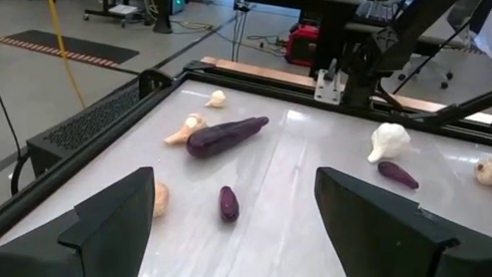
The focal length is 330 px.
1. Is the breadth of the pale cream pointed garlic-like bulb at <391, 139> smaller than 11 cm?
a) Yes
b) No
a) Yes
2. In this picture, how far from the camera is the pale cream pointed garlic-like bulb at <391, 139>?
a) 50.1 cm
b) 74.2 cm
a) 50.1 cm
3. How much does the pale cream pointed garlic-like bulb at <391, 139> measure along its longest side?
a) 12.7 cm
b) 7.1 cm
b) 7.1 cm
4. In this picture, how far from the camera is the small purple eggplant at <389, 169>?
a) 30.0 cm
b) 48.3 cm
b) 48.3 cm
